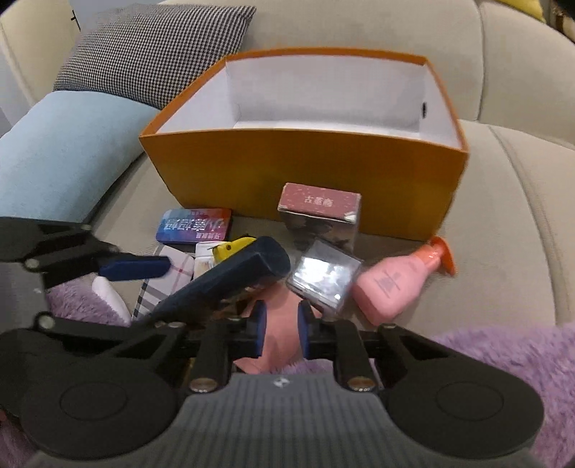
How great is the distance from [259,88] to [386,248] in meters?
0.303

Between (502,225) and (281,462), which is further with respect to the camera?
(502,225)

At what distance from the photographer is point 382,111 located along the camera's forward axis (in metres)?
0.325

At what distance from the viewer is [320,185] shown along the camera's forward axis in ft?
0.703

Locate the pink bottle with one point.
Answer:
[392,284]

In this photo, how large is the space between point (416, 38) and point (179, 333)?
0.518m

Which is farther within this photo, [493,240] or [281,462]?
[493,240]

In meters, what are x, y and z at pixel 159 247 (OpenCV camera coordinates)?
(-0.140, 0.004, 0.265)

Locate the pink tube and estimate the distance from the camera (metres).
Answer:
(280, 317), 0.172 metres

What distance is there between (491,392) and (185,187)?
29.4 centimetres

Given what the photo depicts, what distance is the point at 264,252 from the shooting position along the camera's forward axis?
15.8 cm

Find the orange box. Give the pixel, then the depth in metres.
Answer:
(306,169), 0.205 metres

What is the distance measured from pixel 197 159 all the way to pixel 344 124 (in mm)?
238

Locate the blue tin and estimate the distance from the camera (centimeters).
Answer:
[194,225], 27.4 centimeters

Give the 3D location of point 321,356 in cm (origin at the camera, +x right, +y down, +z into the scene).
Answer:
(1.1, 3.9, 8.6)

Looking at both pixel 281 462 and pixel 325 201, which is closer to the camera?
pixel 281 462

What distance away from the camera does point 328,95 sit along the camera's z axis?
0.336 m

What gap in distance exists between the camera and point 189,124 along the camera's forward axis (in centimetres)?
28.1

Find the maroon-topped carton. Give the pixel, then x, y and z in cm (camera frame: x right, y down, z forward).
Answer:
(320, 216), at (2.0, -1.8, 17.3)

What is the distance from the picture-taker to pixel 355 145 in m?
0.170

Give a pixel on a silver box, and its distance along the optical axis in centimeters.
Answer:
(323,275), 19.1 centimeters

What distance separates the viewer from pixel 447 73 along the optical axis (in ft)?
1.098

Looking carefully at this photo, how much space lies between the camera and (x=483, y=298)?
19.3 centimetres
